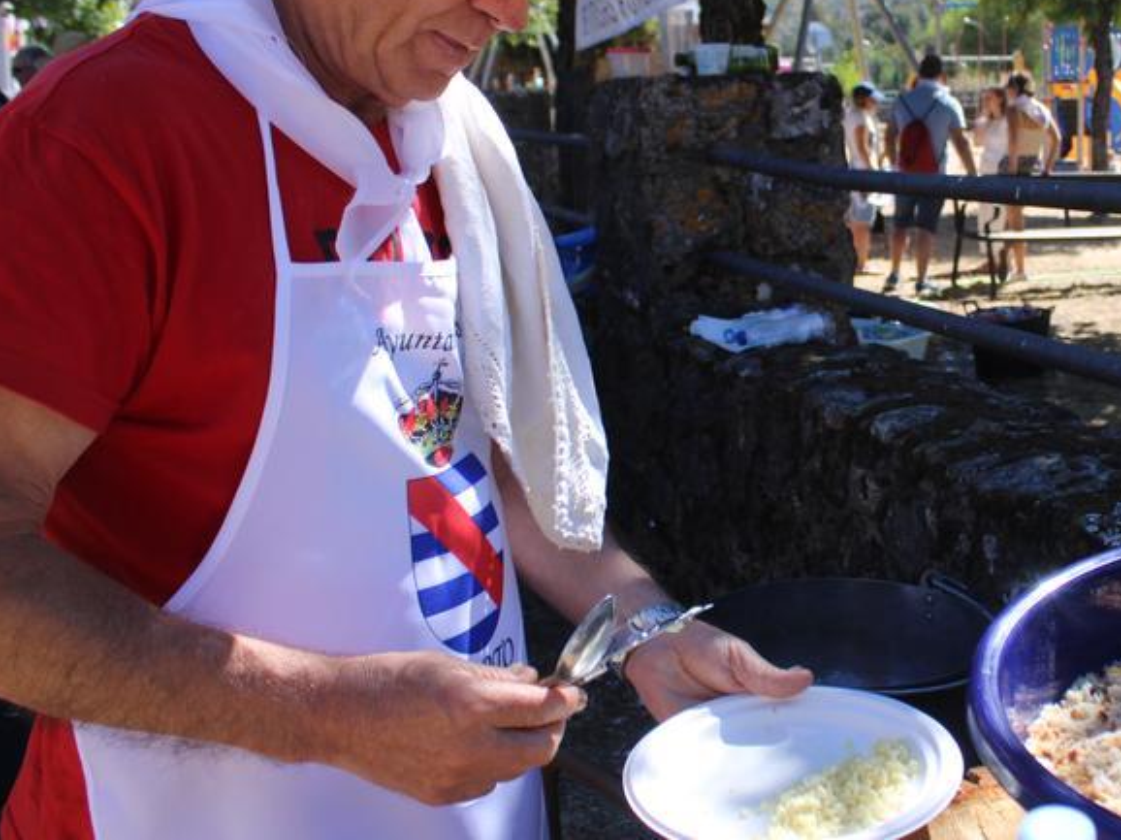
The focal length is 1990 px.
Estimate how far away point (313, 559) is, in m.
1.47
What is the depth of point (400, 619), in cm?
151.0
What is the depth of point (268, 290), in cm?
143.6
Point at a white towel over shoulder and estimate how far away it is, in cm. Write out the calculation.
Pixel: (520, 324)
Endpoints: (454, 80), (578, 546)
Apparent span = sqrt((578 - 454)^2 + (546 - 80)^2) = 482 px
Actual span ≈ 41.3 cm
Depth = focal length * actual span / apparent span = 1990 * 41.3 / 482 = 170.5 cm
